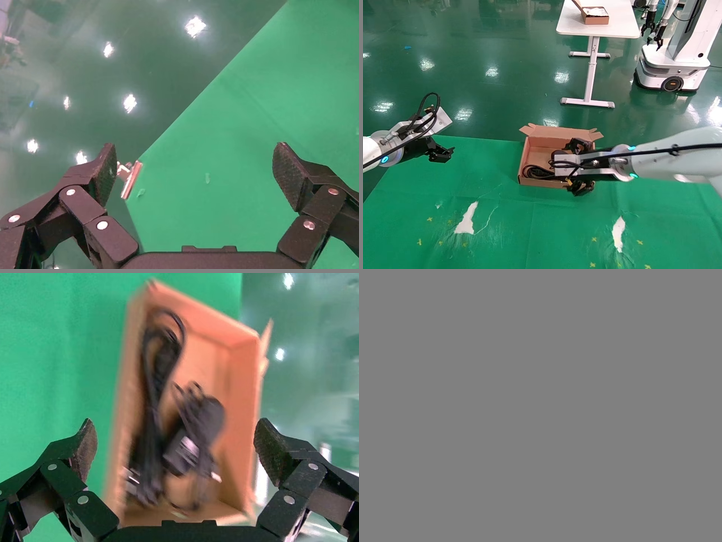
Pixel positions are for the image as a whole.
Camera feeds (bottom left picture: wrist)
Q: Identify whichever of the box at (247, 379) and the spot at (102, 370) lies farther from the camera.
A: the box at (247, 379)
Q: distance camera the spot at (238, 414)
(Unit: cm) Roughly is fine.
A: 39 cm
Q: How far off is the spot at (25, 426) from whoever took this picture in cm? Roughly is fine.
A: 21 cm
Q: Say the depth of the spot at (28, 369). (Unit: cm) Roughly is fine.
A: 21 cm
Q: how far away is the box at (247, 379) from the spot at (152, 475)
(Unit: cm) Roughly is fine.
A: 21 cm
Q: Find the distance between the spot at (253, 389) and the camera. (Unit: cm) Roughly is fine.
A: 38 cm
Q: Along the viewing direction, how far away is the spot at (152, 475) in cm? Roughly is fine.
A: 29 cm
